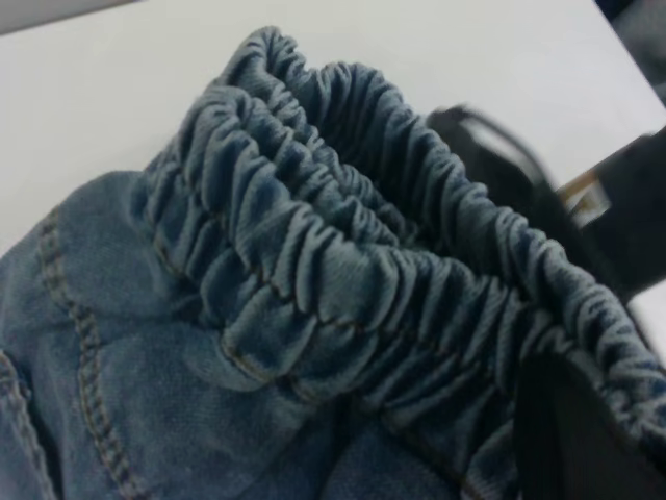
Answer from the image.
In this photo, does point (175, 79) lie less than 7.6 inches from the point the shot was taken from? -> No.
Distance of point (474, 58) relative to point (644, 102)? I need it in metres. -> 0.184 metres.
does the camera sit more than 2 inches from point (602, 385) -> Yes.
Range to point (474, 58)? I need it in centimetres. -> 52.5 centimetres.
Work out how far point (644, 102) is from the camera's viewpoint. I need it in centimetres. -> 59.2 centimetres.
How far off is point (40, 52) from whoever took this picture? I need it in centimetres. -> 37.8 centimetres.
